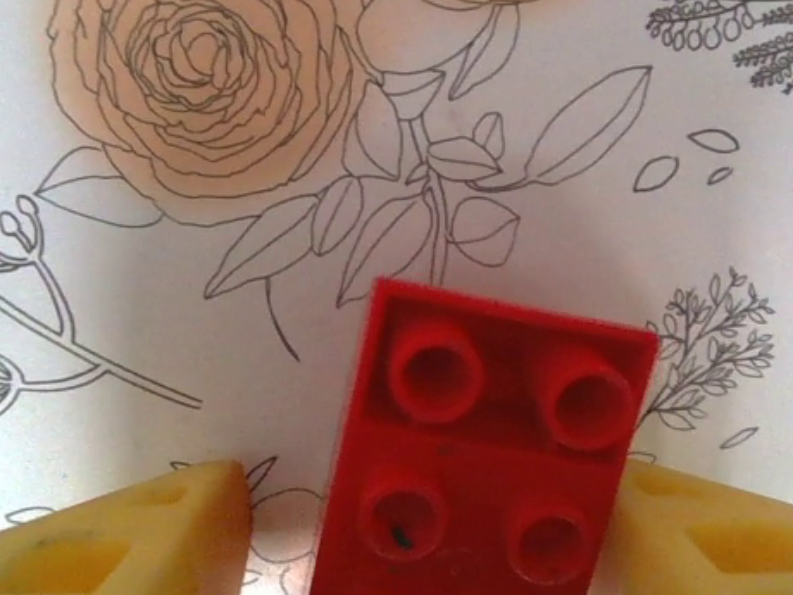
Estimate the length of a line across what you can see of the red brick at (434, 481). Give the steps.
Real size ≈ 3.1 cm
Opposite edges: (336, 461), (610, 517)
Apparent size = √((610 - 336)² + (517 - 461)²) = 280 px
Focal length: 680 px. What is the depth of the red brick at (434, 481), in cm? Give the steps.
Depth = focal length · real size / apparent size = 680 · 3.1 / 280 = 7.5 cm
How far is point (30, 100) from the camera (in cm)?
8.4
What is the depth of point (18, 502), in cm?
9.3
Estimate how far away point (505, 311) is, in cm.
7.2
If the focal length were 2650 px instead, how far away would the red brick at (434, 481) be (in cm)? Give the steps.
Depth = focal length · real size / apparent size = 2650 · 3.1 / 280 = 29.3 cm
